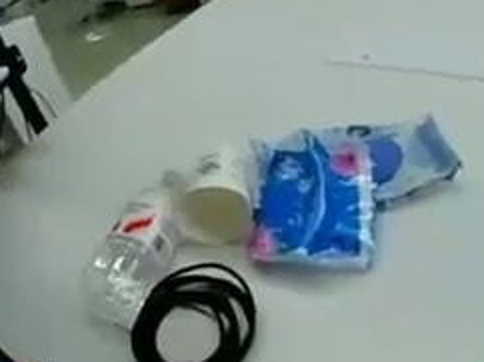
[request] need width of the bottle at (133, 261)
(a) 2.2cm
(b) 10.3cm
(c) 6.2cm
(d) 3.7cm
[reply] (c)
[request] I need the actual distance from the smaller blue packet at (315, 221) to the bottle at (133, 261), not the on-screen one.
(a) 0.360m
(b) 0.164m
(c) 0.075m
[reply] (b)
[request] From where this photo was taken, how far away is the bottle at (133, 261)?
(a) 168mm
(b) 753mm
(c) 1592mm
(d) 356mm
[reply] (d)
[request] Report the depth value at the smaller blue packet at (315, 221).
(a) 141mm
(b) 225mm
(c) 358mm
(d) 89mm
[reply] (c)
